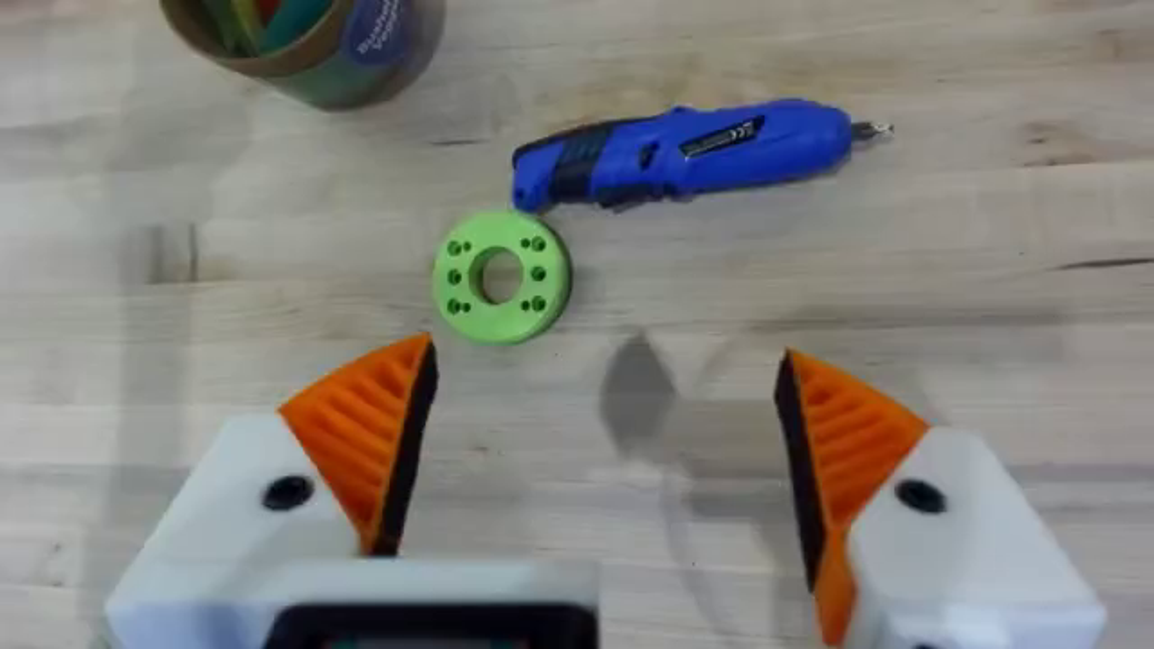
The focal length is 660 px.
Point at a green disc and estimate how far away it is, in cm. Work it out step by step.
Pixel: (507, 323)
Endpoints: (433, 277), (568, 277)
Span in the image = 568 - 433 = 135 px
Physical span ≈ 9.1 cm
Distance = focal length * physical span / span in the image = 660 * 9.1 / 135 = 44.5 cm
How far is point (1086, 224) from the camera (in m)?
0.37
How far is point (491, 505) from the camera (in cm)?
43.5
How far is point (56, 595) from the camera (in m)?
0.50
